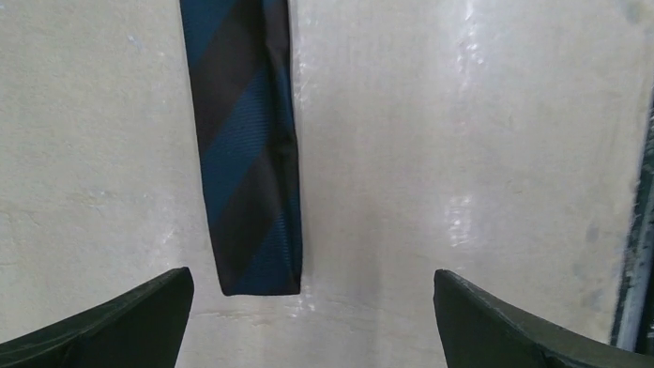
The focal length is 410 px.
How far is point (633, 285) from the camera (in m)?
0.206
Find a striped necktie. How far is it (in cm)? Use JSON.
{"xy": [236, 32], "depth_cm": 17.6}
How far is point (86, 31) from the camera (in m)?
0.178
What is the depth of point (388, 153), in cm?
19.1
